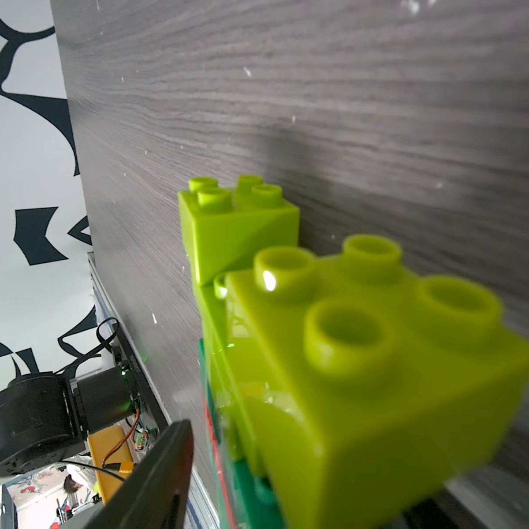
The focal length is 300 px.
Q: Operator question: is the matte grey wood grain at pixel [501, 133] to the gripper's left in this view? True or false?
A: false
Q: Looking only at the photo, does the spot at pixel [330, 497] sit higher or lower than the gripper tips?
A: lower
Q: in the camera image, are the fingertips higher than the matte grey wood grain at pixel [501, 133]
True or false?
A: false
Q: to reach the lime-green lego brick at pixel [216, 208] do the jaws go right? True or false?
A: false
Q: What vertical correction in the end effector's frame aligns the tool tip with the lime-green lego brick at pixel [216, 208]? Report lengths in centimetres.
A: 6.4 up
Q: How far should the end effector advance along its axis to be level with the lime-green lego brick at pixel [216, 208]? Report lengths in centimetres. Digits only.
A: 1.9
